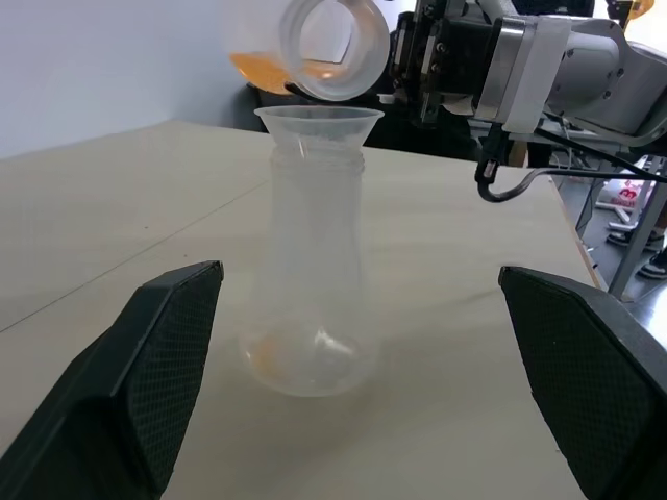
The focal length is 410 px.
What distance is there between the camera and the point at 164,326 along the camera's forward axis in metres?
0.067

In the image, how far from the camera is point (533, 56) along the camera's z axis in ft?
0.693

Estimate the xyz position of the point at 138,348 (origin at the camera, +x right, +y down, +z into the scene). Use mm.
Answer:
(-29, 14, 61)

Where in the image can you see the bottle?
[313,292]

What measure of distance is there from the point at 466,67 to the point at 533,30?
0.036 meters

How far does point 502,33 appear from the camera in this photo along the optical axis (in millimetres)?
212

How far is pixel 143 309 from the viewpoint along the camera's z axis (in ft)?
0.225

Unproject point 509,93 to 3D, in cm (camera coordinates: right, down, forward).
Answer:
(9.6, -8.7, 22.2)

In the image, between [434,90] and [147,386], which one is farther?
[434,90]

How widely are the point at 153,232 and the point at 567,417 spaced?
445mm

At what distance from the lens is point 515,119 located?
0.746 ft

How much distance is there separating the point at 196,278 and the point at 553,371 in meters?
0.072

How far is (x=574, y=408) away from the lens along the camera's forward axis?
0.233 feet

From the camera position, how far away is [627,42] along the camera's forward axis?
0.240 meters

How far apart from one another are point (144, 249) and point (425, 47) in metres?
0.325

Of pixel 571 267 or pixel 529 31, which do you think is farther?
pixel 571 267

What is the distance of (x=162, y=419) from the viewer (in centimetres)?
6.7

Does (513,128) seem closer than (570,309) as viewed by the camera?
No
